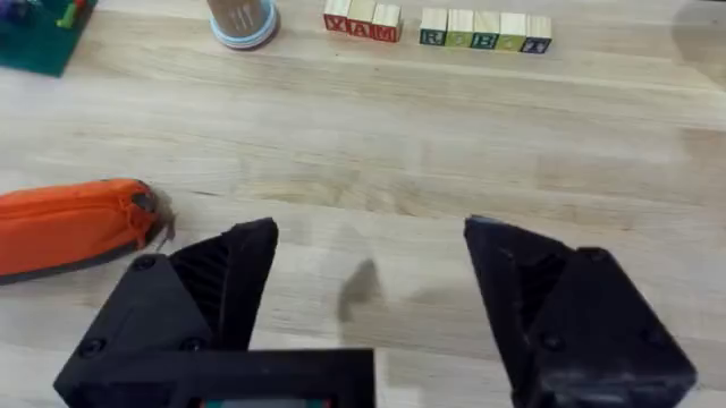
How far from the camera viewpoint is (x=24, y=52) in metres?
0.52

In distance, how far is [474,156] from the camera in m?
0.46

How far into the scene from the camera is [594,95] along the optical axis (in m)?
0.48

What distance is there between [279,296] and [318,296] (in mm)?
40

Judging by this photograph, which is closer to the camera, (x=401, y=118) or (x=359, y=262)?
(x=359, y=262)

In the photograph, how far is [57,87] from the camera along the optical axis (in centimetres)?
51.0

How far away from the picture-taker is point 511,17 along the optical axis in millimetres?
478

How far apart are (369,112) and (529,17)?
0.21 metres

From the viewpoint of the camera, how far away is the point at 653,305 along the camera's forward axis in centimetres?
41.3

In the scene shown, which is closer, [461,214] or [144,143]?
[461,214]

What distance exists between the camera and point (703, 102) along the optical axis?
0.47m

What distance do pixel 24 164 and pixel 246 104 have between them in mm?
266

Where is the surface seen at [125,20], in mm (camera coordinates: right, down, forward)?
(-313, -229, 534)

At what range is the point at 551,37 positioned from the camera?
47.0cm

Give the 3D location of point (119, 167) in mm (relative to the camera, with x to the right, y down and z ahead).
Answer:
(-286, -35, 477)

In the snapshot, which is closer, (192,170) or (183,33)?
(192,170)

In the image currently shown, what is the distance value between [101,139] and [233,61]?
0.589ft
